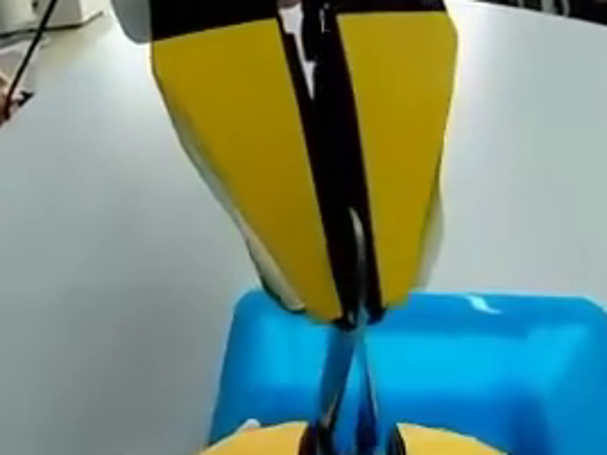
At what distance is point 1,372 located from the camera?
0.18 metres

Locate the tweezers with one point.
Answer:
[349, 388]

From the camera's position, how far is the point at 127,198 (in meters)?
0.27

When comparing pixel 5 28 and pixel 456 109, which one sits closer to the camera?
pixel 456 109

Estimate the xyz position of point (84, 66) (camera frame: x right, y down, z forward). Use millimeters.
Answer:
(-224, -158, 428)

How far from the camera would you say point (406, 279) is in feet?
0.22

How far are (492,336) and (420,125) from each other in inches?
4.13

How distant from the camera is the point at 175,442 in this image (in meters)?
0.16

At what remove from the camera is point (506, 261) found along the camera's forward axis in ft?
0.75

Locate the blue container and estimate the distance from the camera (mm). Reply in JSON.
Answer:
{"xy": [594, 406], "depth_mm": 127}

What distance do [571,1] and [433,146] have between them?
240.4 cm

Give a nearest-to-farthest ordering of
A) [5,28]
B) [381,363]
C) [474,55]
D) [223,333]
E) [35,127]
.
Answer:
[381,363] < [223,333] < [35,127] < [474,55] < [5,28]

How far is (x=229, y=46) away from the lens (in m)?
0.07

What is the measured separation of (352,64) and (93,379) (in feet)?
0.56

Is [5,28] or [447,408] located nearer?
[447,408]

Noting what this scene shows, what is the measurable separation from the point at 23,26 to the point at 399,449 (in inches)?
158.41

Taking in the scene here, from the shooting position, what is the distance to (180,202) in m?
0.27

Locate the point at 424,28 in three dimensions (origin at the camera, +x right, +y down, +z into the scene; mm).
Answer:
(20, -33, 73)

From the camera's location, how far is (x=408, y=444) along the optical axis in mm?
96
